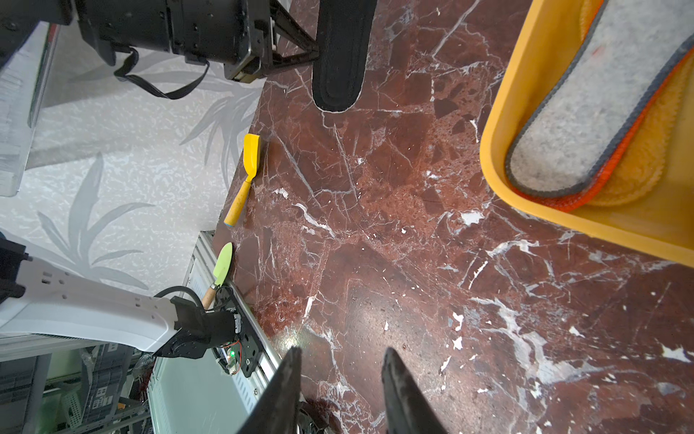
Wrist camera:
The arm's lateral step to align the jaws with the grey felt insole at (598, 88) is 19.8 cm to the right.
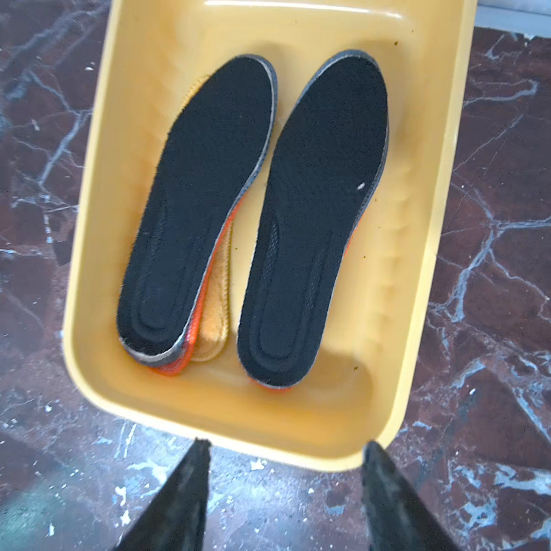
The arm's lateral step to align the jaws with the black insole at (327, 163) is 3.3 cm to the right.
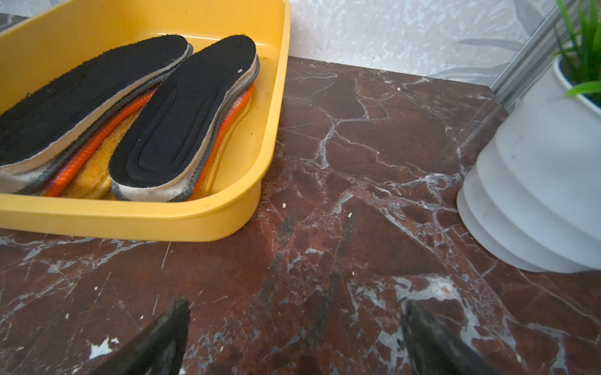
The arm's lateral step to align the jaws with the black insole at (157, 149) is 11.2 cm to the left.
